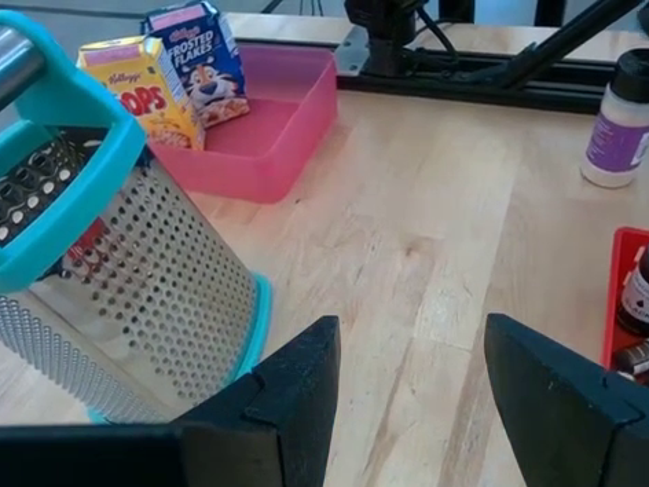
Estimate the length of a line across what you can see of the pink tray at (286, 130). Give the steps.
Actual size ≈ 20.8 cm
Edges: (198, 190), (327, 51)
Size in the image = sqrt((327 - 198)^2 + (190 - 51)^2) = 190 px
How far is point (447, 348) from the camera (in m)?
0.331
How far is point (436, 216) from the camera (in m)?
0.412
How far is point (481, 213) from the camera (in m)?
0.407
